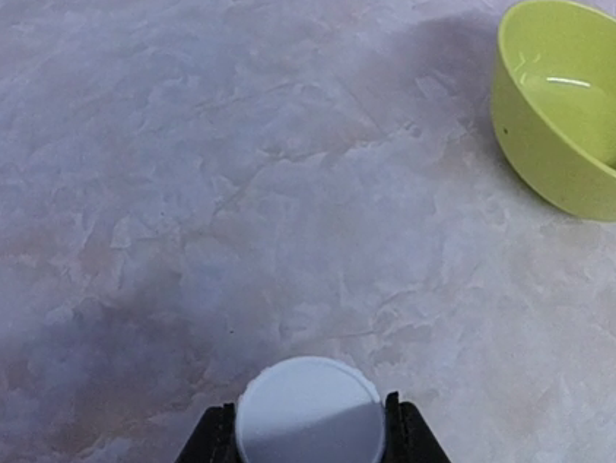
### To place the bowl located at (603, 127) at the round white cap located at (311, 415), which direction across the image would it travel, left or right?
left

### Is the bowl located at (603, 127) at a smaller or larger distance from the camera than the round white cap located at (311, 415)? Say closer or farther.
farther

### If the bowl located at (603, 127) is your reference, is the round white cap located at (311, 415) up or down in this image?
down

